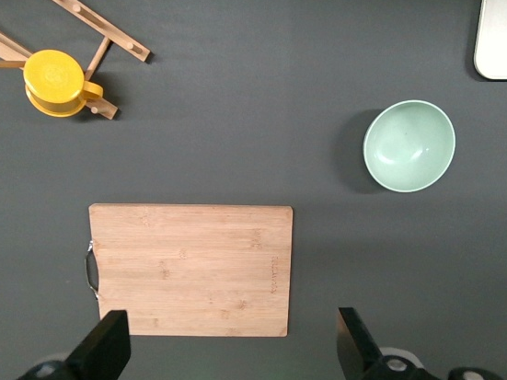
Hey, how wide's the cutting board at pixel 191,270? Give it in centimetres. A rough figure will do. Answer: 32 cm
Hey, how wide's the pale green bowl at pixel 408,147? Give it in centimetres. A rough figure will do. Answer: 13 cm
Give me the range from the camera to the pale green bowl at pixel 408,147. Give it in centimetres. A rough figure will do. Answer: 56 cm
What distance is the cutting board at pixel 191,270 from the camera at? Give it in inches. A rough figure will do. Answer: 24 in
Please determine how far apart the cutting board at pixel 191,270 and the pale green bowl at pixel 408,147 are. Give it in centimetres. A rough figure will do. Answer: 41 cm
